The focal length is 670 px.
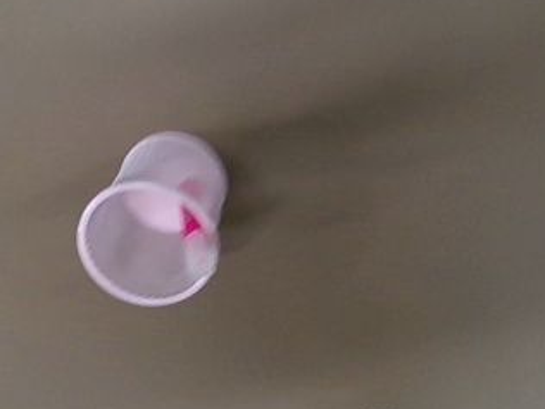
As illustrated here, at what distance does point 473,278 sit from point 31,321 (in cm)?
36.8

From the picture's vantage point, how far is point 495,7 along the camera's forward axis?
42.9 centimetres

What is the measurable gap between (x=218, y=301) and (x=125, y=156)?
14.5 centimetres

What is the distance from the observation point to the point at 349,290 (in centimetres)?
53.9

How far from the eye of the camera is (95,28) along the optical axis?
17.46 inches

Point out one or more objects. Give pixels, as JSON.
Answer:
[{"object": "pink marker", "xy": [194, 223]}]

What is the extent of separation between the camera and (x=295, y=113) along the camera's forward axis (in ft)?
1.537

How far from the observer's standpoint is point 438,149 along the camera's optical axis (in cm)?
47.8

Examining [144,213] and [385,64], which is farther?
[144,213]

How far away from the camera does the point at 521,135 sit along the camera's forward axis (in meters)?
0.471

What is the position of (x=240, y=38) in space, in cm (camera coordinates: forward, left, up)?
(44.4, 2.2, 11.1)

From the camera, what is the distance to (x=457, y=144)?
0.475 m

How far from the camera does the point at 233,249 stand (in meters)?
0.526

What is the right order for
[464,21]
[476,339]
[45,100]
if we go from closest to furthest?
[464,21]
[45,100]
[476,339]

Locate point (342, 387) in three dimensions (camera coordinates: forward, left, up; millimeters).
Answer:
(589, -59, -157)

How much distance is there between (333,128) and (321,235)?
8.8 cm

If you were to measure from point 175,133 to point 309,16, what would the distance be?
0.414 ft

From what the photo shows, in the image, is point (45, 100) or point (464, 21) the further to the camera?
point (45, 100)
